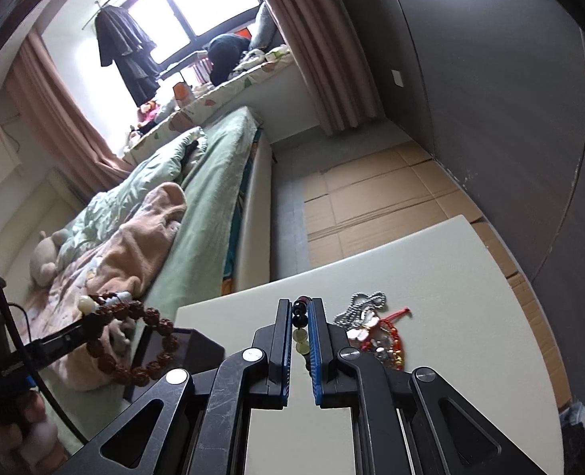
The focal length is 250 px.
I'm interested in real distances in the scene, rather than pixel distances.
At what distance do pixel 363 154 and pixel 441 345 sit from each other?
1.232m

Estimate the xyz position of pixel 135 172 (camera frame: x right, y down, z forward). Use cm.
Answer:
(-68.4, -28.8, 88.7)

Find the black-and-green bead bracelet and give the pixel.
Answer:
(301, 325)

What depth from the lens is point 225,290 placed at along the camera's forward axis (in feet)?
1.839

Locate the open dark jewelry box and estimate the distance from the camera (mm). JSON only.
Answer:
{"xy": [198, 343], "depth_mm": 236}

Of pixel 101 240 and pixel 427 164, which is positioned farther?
pixel 427 164

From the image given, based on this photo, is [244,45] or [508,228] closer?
[508,228]

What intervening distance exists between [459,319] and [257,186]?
2.999 feet

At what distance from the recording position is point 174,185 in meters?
0.635

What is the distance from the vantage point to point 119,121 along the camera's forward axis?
1.664 meters

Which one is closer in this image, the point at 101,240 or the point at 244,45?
the point at 101,240

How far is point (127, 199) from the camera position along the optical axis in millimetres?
771

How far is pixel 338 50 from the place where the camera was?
1104 mm

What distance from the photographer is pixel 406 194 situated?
0.923m

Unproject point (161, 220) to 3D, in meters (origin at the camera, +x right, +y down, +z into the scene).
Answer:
(-0.304, -0.041, 0.517)

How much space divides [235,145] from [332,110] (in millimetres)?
746

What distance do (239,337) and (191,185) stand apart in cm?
61.0

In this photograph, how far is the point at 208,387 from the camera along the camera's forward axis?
6.4 centimetres

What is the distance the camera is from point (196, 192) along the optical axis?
2.225 feet
